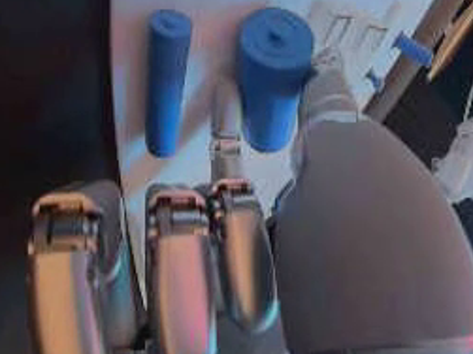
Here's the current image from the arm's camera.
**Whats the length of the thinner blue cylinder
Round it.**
2 inches

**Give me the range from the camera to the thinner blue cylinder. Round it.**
3 inches

